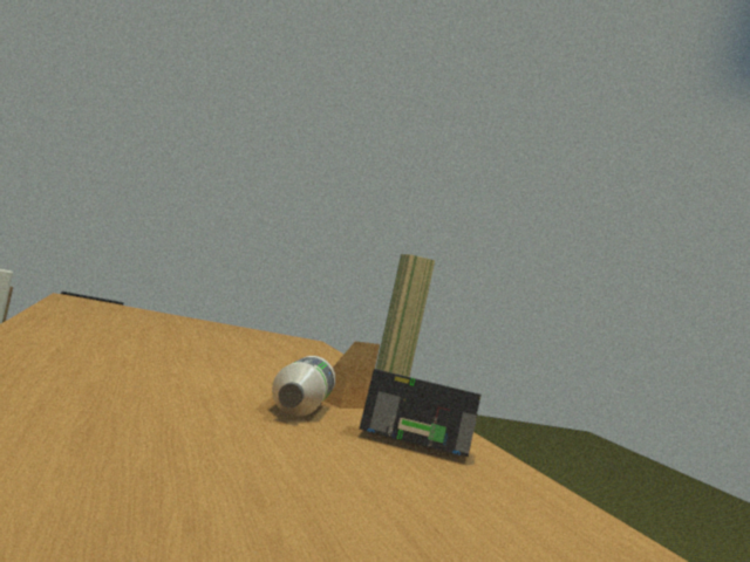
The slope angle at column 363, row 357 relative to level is 90°.
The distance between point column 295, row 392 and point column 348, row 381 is 17.1cm.
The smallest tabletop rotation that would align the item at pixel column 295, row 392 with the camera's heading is 5°.
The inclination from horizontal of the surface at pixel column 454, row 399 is 78°.
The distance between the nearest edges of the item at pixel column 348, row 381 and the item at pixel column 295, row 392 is 1.7cm.
